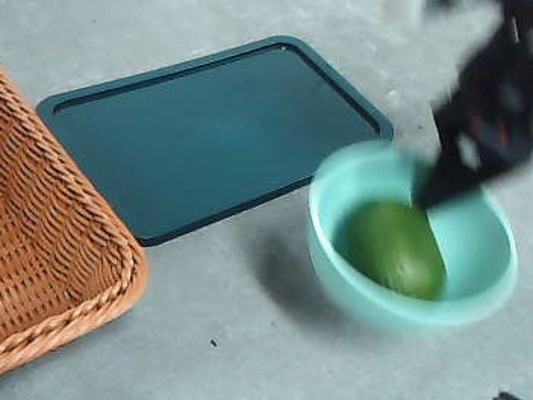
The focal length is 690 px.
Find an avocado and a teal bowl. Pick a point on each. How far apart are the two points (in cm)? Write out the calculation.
Avocado: at (395, 246), depth: about 41.0 cm
Teal bowl: at (332, 212), depth: about 42.8 cm
Gap in the image plane: about 4.1 cm
Depth gap = 42.8 - 41.0 = 1.8 cm
Total distance = sqrt(gap in the image plane^2 + depth gap^2) = sqrt(4.1^2 + 1.8^2) = 4.5 cm
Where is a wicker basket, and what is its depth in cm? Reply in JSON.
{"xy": [3, 281], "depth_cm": 42.3}
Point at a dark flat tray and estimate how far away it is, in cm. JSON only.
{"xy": [215, 128], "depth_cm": 55.4}
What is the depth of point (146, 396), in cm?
40.0
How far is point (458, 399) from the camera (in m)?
0.433
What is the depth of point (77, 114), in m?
0.536
